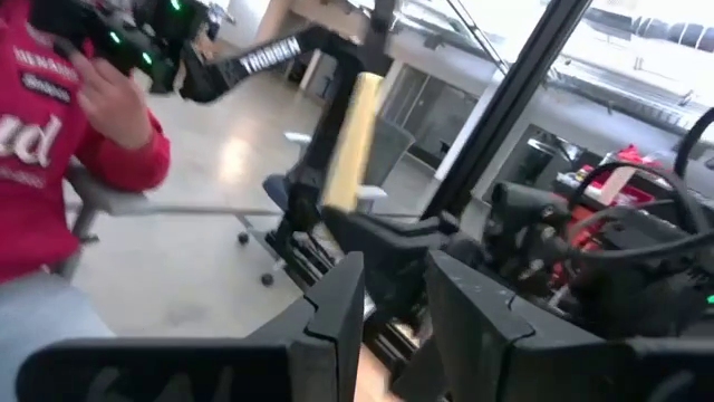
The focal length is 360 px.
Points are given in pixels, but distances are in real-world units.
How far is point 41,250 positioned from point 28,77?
0.27 metres

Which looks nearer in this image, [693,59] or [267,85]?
[693,59]

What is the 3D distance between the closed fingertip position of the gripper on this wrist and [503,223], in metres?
0.13

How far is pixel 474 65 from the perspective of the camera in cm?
510.7

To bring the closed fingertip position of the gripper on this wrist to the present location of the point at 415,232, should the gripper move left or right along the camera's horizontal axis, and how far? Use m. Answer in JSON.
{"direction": "right", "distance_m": 0.027}

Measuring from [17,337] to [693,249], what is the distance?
75.3 centimetres

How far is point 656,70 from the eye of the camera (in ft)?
11.35

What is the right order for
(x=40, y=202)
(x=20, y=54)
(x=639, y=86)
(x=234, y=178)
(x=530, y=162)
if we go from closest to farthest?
(x=20, y=54), (x=40, y=202), (x=234, y=178), (x=639, y=86), (x=530, y=162)

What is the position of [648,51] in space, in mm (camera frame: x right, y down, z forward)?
(2674, -1384, 3293)

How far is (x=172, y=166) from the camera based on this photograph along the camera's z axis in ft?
8.85

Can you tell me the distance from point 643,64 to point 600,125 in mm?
866

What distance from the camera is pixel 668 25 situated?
2.93 metres

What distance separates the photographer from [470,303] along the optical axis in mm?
72

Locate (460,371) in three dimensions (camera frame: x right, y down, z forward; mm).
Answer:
(22, 37, 79)

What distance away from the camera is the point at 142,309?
1.48 metres

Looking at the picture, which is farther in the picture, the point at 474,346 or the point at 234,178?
the point at 234,178

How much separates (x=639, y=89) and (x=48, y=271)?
4865 millimetres

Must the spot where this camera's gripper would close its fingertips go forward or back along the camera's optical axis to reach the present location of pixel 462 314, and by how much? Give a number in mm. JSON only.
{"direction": "back", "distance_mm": 32}

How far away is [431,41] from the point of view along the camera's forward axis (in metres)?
5.16

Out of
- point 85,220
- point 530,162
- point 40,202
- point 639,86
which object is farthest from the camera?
point 530,162

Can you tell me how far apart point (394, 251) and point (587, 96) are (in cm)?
506.7

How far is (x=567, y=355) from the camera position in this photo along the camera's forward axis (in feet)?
0.15

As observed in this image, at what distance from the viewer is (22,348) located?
504mm

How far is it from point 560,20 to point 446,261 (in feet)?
1.46

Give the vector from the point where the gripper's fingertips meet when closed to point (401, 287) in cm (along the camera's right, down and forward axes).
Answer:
(1.5, 3.2, 10.6)

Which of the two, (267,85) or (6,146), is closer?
(6,146)

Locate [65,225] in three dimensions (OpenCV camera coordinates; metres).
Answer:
(-0.529, 0.041, 0.643)
